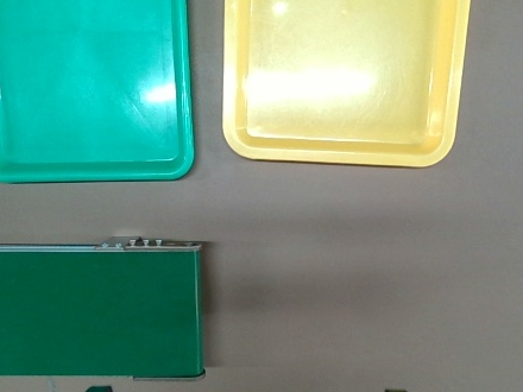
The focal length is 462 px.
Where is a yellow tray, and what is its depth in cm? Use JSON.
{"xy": [346, 54], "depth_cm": 52.9}
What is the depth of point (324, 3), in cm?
51.8
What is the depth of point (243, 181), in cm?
55.7
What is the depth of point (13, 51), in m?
0.53
